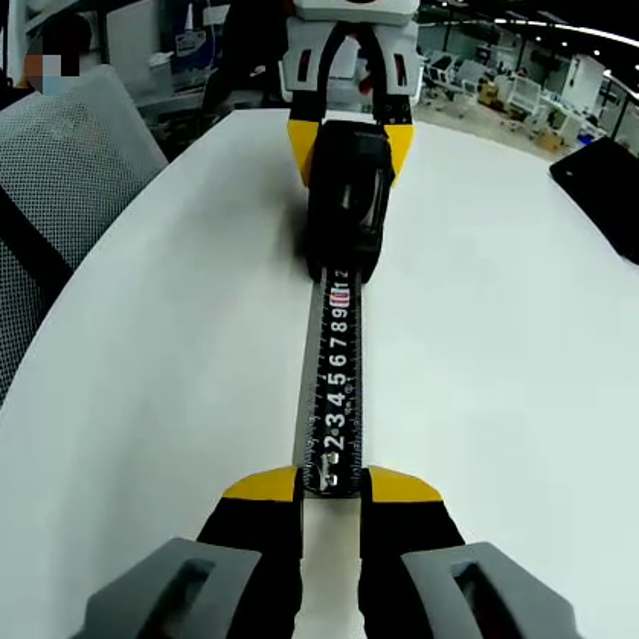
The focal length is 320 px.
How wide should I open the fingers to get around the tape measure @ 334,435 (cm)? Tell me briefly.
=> 2.4 cm, roughly.
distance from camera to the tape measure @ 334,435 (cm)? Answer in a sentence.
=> The tape measure @ 334,435 sits about 12.7 cm away.
